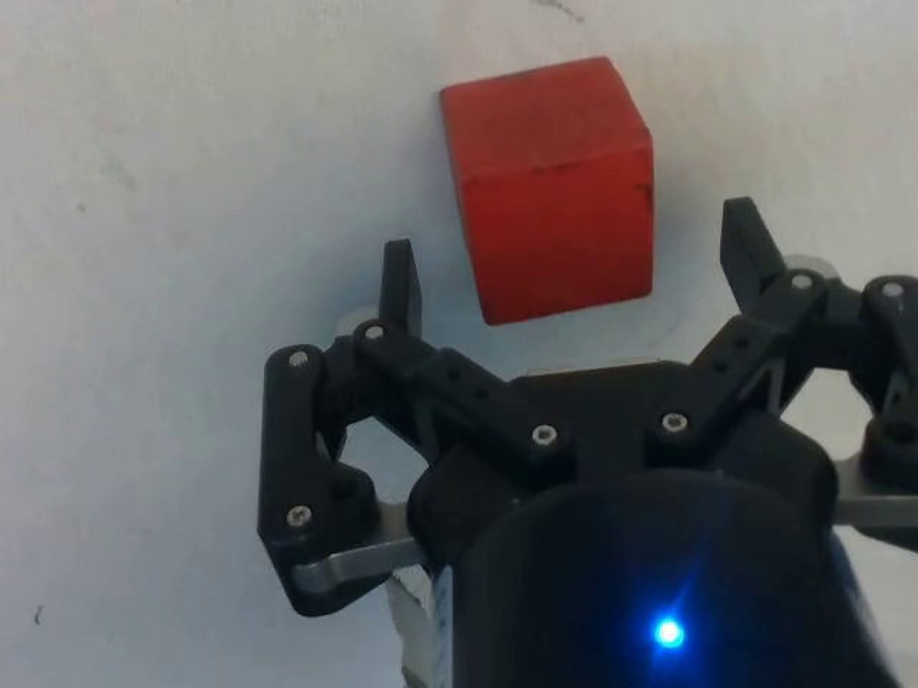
- How wide does the hand have to open to take the red cube?
- 1.9 inches
- What's the distance to the red cube from the camera position?
- 8.6 inches
